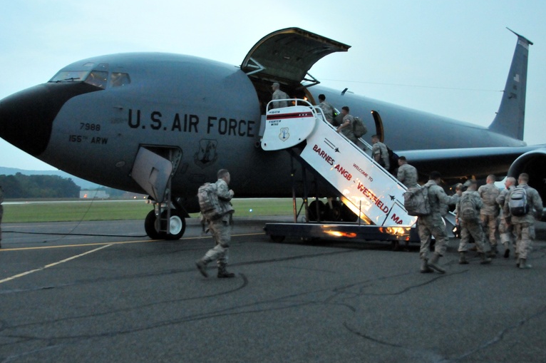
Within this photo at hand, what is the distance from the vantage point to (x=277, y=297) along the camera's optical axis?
5984 mm

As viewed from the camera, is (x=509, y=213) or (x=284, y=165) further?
(x=284, y=165)

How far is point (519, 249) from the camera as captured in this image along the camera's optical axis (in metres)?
8.40

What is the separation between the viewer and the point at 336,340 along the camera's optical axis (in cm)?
426

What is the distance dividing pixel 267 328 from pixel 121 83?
7.57m

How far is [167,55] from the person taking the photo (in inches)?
473

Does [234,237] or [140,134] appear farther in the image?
[234,237]

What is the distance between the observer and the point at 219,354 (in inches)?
153

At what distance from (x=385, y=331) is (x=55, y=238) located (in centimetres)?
1123

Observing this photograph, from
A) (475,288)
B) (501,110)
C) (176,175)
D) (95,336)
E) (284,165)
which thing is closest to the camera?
(95,336)

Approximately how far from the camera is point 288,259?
9.08m

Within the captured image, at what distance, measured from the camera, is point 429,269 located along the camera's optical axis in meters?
7.79

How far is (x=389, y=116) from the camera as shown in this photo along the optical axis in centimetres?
1678

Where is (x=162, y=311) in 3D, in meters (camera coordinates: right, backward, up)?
(-1.06, -5.30, -1.24)

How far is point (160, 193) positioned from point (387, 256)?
4.63 metres

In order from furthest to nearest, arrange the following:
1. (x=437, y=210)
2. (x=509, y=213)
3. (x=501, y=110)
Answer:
(x=501, y=110) → (x=509, y=213) → (x=437, y=210)

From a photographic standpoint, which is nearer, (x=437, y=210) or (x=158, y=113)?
(x=437, y=210)

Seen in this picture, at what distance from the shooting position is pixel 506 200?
938 centimetres

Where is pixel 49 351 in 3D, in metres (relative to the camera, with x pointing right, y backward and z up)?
(-1.59, -3.94, -1.21)

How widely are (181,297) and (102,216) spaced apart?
21329 mm

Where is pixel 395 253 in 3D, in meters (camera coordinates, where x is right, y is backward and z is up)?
(2.21, -10.03, -1.29)

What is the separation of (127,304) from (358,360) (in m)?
2.73

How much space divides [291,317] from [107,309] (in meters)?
1.79
